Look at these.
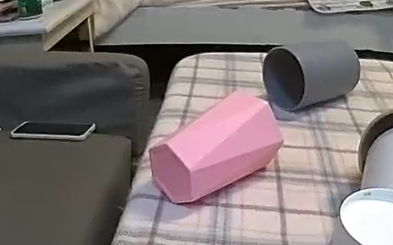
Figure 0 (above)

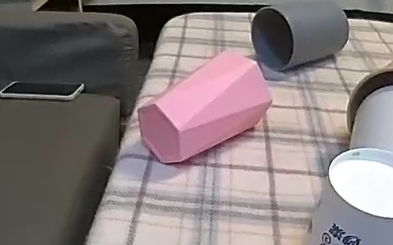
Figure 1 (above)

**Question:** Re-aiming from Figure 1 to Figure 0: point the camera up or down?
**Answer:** Up.

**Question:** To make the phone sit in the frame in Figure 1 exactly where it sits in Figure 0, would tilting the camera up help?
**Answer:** Yes.

